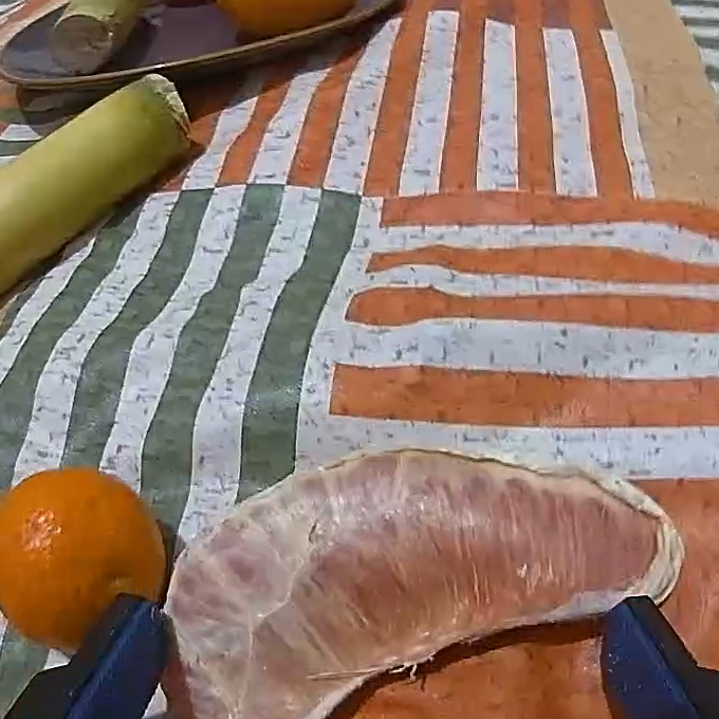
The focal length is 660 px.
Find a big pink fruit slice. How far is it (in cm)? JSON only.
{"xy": [413, 586], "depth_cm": 11.4}
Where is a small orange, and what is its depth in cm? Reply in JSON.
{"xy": [75, 554], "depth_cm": 10.8}
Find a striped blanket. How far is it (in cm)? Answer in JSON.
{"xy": [572, 290], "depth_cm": 15.9}
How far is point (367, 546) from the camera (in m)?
0.114
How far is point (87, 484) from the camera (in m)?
0.116
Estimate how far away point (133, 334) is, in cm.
16.2
